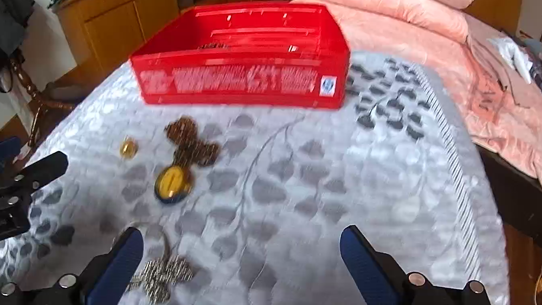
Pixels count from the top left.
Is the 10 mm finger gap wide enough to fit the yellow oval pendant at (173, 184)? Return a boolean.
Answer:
false
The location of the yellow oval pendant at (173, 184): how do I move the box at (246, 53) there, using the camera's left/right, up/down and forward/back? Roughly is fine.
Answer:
left 61 mm, down 121 mm and back 24 mm
